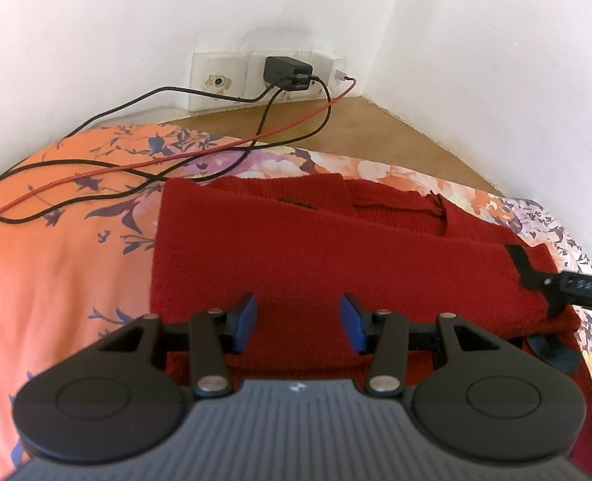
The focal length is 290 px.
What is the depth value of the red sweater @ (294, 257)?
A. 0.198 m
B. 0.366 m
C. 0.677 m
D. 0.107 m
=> A. 0.198 m
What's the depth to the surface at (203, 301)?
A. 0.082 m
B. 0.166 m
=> B. 0.166 m
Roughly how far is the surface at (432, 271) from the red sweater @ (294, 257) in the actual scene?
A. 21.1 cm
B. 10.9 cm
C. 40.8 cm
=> B. 10.9 cm
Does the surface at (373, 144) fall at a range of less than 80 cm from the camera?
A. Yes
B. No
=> A. Yes
